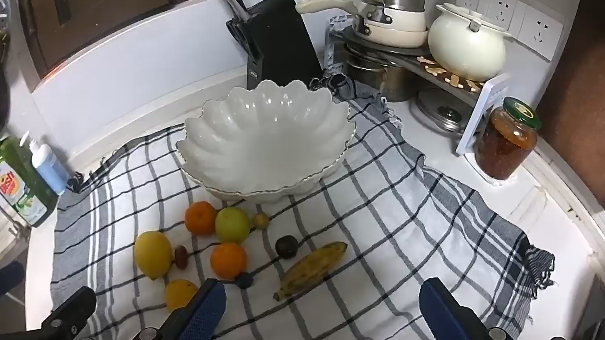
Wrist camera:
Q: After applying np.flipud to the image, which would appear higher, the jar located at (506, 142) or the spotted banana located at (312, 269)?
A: the spotted banana
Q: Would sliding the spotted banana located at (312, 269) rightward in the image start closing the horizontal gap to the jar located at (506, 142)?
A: yes
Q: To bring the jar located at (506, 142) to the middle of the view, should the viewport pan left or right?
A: right
